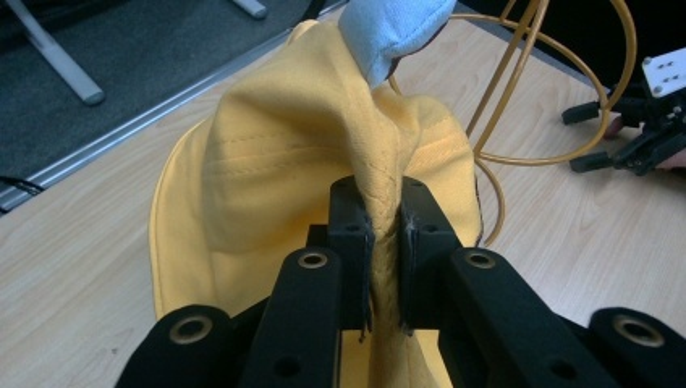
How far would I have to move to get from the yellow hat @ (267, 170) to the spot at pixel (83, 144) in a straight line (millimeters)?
~1325 mm.
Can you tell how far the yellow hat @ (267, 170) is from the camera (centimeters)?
~14.2 cm.
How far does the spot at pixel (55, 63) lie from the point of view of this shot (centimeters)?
~127.7 cm.
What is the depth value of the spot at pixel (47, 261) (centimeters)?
~34.7 cm.
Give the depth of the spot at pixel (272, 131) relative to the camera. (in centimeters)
~13.5 cm.
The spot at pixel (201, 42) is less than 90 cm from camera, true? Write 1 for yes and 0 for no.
0
